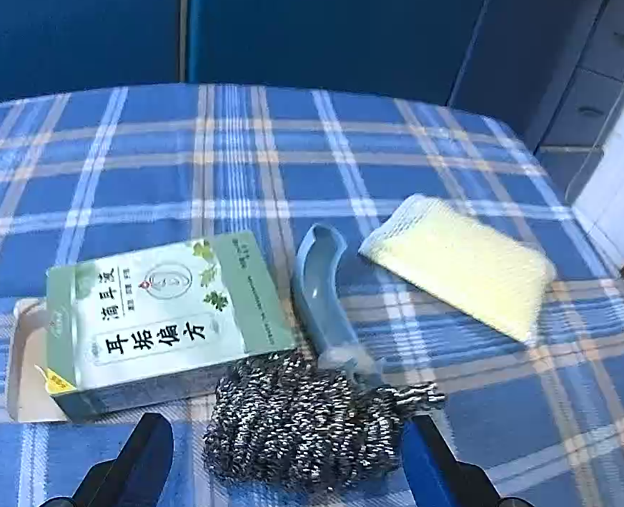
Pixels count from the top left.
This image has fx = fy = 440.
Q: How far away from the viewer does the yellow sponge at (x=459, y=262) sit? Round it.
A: 19 cm
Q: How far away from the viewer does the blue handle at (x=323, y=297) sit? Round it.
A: 18 cm
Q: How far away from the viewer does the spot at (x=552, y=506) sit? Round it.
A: 14 cm
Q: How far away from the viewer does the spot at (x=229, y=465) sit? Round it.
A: 12 cm
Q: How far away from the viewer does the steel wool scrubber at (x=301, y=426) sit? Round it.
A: 12 cm
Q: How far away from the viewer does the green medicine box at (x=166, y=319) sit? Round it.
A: 14 cm
